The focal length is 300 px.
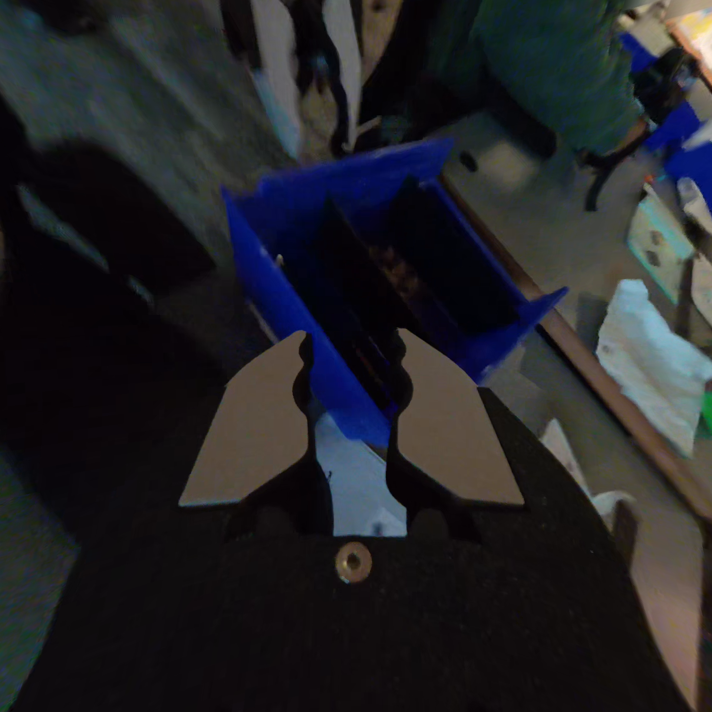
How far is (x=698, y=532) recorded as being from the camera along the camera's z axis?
0.484 meters

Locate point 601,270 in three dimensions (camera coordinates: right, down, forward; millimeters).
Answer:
(441, -154, 536)

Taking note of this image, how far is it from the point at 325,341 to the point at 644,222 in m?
0.893

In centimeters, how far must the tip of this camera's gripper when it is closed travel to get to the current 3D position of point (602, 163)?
67.0

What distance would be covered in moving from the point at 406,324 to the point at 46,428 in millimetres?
263

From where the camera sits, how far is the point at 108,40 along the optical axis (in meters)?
1.057

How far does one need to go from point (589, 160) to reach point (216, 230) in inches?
39.87

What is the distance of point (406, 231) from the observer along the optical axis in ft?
1.176

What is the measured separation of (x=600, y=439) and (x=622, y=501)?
0.087 m

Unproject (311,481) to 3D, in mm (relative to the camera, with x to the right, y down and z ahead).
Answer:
(-11, 31, 73)

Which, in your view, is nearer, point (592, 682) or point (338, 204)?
point (592, 682)

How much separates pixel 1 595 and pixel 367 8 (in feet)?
8.811

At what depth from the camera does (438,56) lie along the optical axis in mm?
561

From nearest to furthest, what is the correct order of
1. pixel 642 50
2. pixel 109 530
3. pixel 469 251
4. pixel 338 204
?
1. pixel 109 530
2. pixel 338 204
3. pixel 469 251
4. pixel 642 50

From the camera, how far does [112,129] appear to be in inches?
38.04

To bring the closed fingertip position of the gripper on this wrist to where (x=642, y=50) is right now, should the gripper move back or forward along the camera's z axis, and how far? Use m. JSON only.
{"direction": "forward", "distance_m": 0.567}

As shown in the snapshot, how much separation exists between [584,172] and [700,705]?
1190mm

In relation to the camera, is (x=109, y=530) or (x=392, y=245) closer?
(x=109, y=530)

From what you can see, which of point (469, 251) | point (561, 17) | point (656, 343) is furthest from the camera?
point (656, 343)

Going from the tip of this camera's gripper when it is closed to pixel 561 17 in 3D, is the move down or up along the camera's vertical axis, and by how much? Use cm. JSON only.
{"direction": "up", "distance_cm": 39.0}

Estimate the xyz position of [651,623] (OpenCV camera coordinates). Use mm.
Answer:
(376, 340, 380)

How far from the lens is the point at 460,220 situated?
0.359 meters

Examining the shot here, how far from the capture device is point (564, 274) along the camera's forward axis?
473mm

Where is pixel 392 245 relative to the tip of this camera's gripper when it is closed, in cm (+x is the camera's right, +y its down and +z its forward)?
(4.6, -12.8, 23.1)

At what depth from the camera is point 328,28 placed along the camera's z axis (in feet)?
0.700

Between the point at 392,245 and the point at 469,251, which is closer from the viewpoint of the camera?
the point at 469,251

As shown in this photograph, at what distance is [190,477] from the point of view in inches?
2.61
